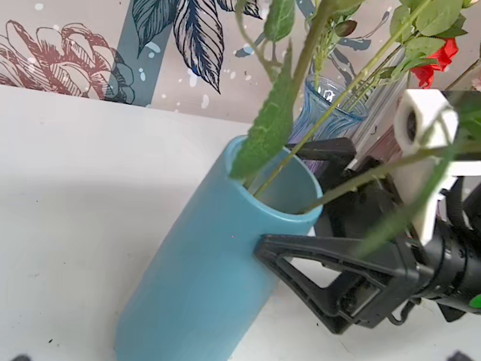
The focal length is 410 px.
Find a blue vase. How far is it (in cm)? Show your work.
Location: (205, 289)
Edge pixels: (163, 240), (263, 304)
Size in the image = √((263 − 163)² + (304 − 240)²) = 119 px
Physical size ≈ 8.2 cm
Depth = focal length × physical size / size in the image = 410 × 8.2 / 119 = 28.3 cm
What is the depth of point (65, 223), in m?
0.484
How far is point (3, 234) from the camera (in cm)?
43.8
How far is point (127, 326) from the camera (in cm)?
32.5
